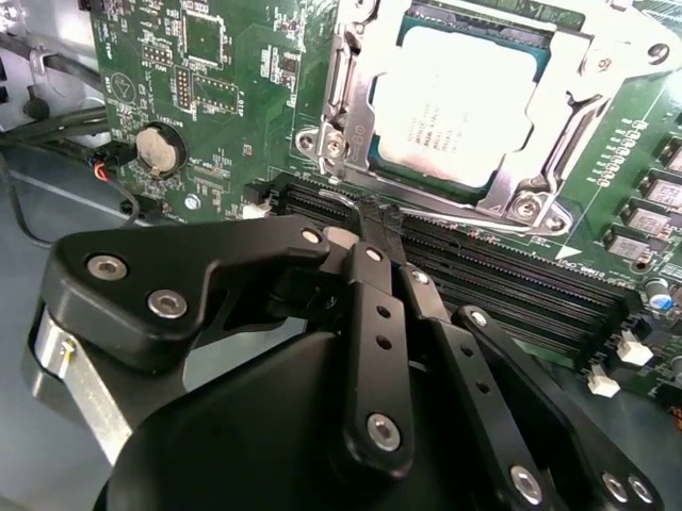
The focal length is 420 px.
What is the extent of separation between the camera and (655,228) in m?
0.129

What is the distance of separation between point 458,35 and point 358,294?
0.080 m

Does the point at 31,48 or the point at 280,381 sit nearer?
the point at 280,381

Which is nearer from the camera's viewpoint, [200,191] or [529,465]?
[529,465]

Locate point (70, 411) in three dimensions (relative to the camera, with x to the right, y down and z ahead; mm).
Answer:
(-48, 28, 75)

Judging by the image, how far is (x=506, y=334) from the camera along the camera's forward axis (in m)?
0.117

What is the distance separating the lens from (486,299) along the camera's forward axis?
0.171 meters

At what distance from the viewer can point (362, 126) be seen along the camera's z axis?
143mm

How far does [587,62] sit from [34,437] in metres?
0.191

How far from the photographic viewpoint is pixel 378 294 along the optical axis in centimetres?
9.9

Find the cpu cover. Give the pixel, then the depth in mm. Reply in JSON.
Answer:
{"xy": [352, 89], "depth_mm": 138}

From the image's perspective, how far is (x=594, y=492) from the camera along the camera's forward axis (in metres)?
0.074

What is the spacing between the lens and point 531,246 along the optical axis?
6.06 inches

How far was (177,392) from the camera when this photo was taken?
69 millimetres

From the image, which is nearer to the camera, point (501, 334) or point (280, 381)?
point (280, 381)

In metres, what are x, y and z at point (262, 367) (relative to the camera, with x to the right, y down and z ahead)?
(-0.013, 0.020, 0.073)

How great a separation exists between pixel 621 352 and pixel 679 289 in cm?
2.9

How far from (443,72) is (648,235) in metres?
0.085
